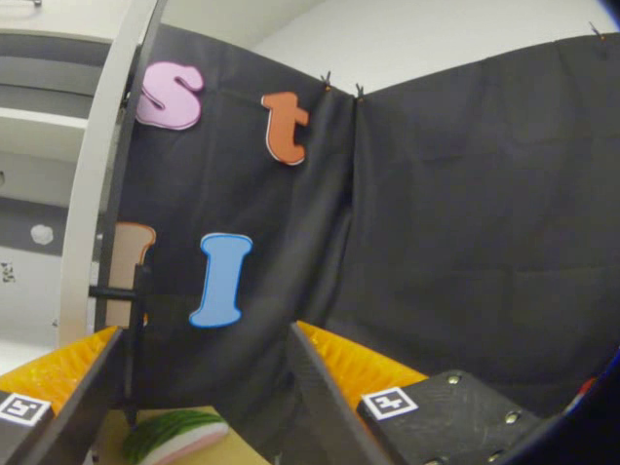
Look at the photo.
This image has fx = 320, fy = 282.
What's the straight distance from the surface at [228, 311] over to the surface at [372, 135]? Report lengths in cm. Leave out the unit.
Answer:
80.2
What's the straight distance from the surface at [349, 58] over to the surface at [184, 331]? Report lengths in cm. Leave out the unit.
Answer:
146.2
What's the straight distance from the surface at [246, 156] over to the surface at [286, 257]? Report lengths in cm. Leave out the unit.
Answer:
35.4
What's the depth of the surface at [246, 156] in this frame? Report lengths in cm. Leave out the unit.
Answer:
83.6
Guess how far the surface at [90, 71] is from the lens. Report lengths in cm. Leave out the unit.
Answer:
36.5
